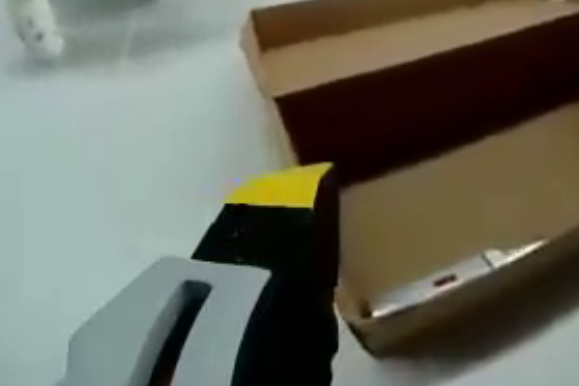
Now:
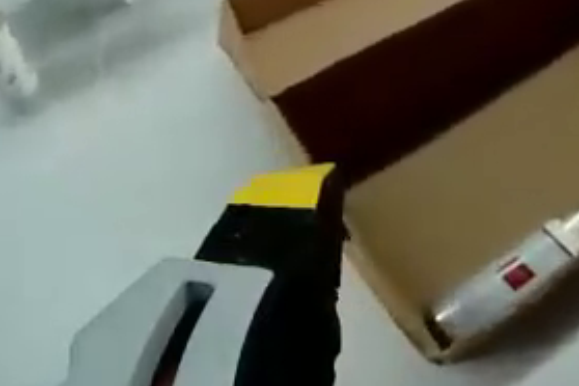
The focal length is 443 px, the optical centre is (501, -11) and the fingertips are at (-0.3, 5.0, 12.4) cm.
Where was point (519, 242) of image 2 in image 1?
[457, 262]
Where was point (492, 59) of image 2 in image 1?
[475, 106]
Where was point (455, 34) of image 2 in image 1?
[447, 78]
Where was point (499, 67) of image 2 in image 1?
[480, 115]
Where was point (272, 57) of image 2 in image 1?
[284, 70]
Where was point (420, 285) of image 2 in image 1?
[364, 285]
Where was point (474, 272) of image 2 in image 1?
[412, 282]
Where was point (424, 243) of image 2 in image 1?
[378, 251]
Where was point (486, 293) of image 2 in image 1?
[418, 301]
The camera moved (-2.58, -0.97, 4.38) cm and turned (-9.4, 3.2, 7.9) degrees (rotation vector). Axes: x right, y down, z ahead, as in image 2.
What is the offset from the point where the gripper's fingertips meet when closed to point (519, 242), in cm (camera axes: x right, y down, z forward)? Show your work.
In image 1: (457, 262)
Lens distortion: too large to triangulate
Estimated depth ≈ 23.3 cm
Right of the camera ≈ 1.1 cm
Down from the camera ≈ 15.1 cm
Offset = (right, down, depth) - fingertips = (1.1, 15.1, 23.3) - (-0.3, 5.0, 12.4) = (1.4, 10.1, 10.9) cm
Would the fingertips close on that exact spot? no
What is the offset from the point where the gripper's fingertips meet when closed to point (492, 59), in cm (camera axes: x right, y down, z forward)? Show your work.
In image 1: (475, 106)
Lens distortion: small
Without the rotation = (475, 106) rotated by (9.4, -3.2, -7.9) degrees = (462, 35)
Parallax in x = 462 - 492 = -30 px
Pixels from centre = 462 - 501 = -39 px
Depth = (focal length · move right - pixels from centre · move ahead) / parallax = (443 · (-2.58) - (-39) · 4.38) / (-30) = (-1142.94 - (-170.82)) / (-30) = -972.12 / (-30) = 32.4 cm
Right of the camera = (x - centre x) · depth / focal length = (492 - 501) · 32.4 / 443 = -0.7 cm
Down from the camera = (y - centre y) · depth / focal length = (59 - (-11)) · 32.4 / 443 = 5.1 cm
Offset = (right, down, depth) - fingertips = (-0.7, 5.1, 32.4) - (-0.3, 5.0, 12.4) = (-0.4, 0.1, 20.0) cm
Would the fingertips close on that exact spot? no
